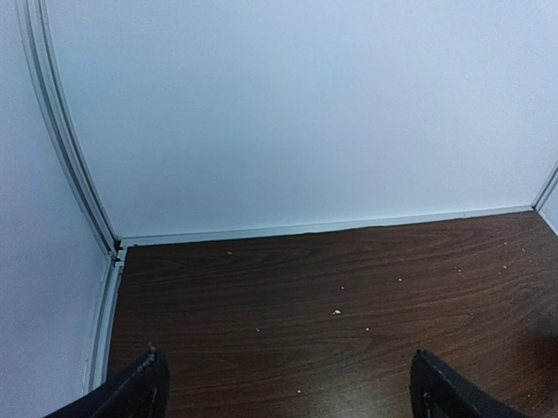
measured depth of the spot at column 380, row 346: 40.1 cm.
the spot at column 460, row 341 camera depth: 40.0 cm.
farther one between the spot at column 391, row 237 and the spot at column 131, row 117: The spot at column 391, row 237.
the spot at column 523, row 305 depth value: 44.7 cm.
measured distance the spot at column 523, row 305 to the spot at column 131, row 117: 79.2 cm.
Euclidean distance the spot at column 391, row 237 to the spot at column 148, row 241: 48.1 cm.
